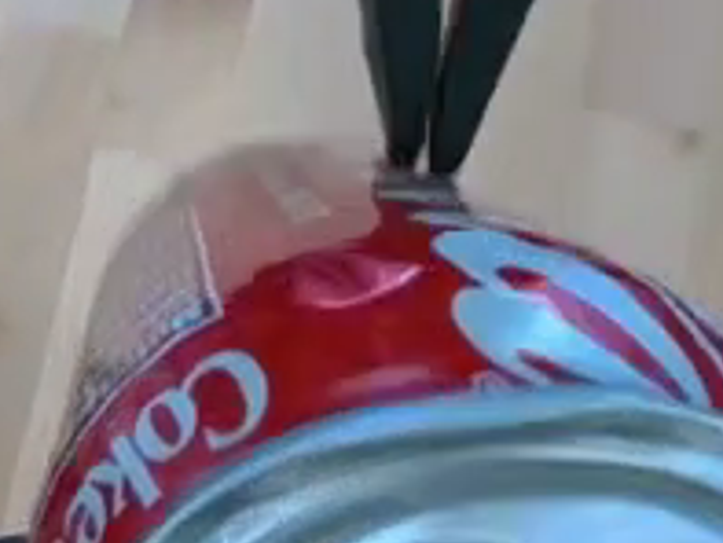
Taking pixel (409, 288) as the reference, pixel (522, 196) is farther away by 39.2 cm.
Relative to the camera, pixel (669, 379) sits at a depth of 8.2 cm.
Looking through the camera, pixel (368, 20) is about 17.0 cm away.
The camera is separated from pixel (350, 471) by 7.3 cm.
